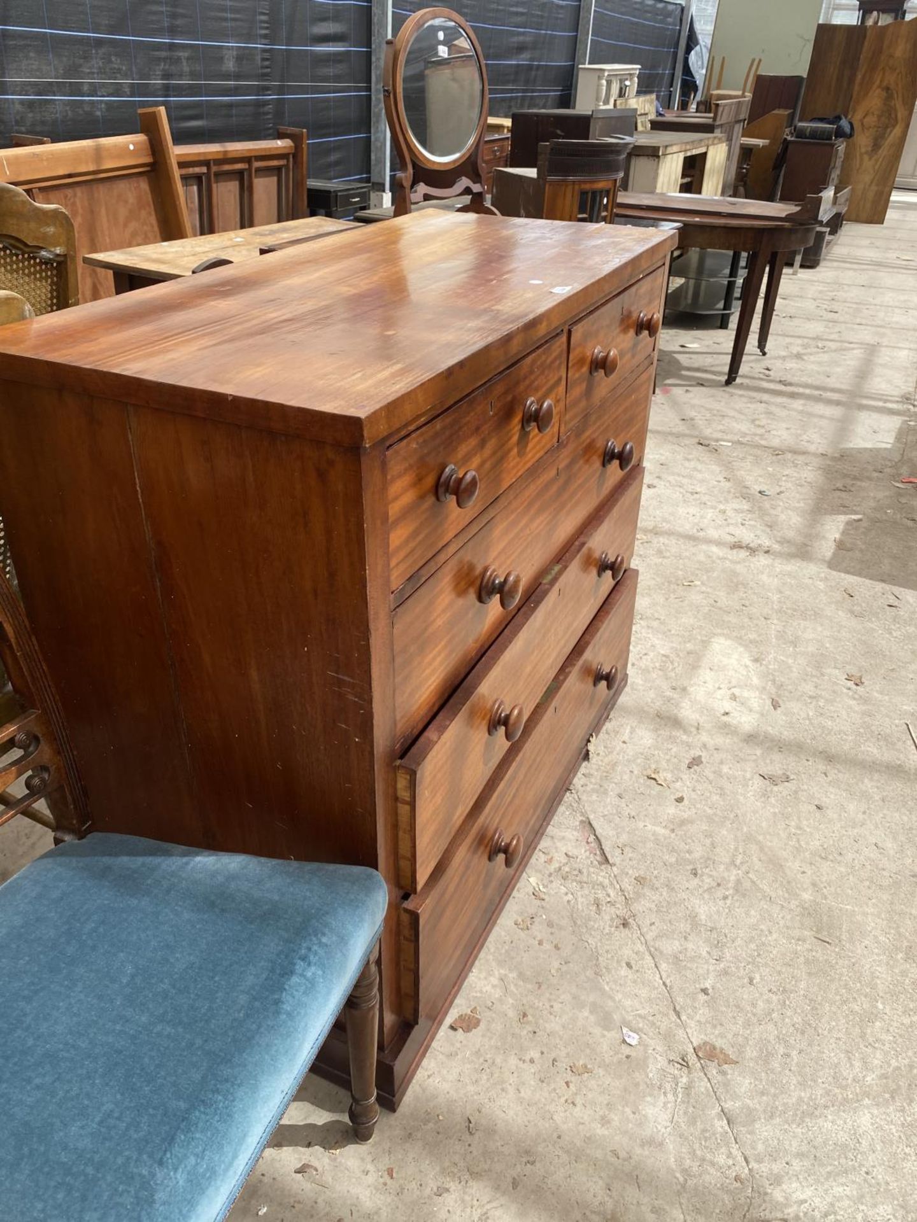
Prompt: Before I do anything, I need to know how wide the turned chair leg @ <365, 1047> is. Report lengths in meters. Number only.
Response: 0.05

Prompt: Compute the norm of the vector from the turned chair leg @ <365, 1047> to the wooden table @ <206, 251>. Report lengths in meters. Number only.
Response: 2.32

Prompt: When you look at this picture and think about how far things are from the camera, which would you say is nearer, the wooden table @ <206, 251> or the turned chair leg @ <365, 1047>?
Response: turned chair leg

